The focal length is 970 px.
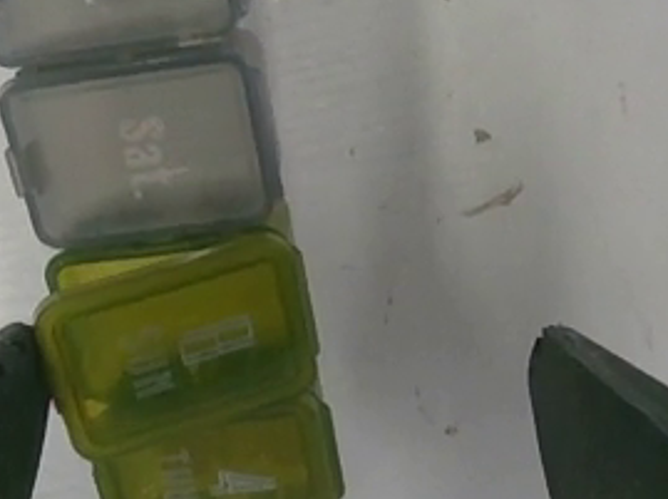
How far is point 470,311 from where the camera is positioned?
0.239 m

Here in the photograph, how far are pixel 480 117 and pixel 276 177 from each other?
0.103 m

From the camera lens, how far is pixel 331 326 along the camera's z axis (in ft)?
0.776

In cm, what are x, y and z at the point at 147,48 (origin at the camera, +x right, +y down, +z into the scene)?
(-2.7, -2.9, 13.8)

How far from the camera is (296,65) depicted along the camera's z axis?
0.772 ft

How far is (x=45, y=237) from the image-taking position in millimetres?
146

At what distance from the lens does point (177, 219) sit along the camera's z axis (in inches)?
5.66

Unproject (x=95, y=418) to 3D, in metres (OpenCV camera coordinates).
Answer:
(-0.036, 0.025, 0.146)

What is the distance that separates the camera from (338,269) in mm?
236

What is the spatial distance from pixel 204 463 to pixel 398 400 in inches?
3.59

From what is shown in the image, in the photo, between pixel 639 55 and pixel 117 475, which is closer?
pixel 117 475

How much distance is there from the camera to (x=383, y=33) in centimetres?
23.7

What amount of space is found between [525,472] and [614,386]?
0.424 feet

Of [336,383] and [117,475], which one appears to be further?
[336,383]

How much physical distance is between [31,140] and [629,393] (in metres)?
0.090

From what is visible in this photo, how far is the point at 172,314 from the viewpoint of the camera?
0.472ft

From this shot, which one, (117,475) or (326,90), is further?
(326,90)

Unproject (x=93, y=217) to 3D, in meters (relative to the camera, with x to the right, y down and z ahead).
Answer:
(-0.036, -0.005, 0.144)

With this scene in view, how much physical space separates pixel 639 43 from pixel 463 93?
46 millimetres

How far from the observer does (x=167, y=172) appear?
0.142 m
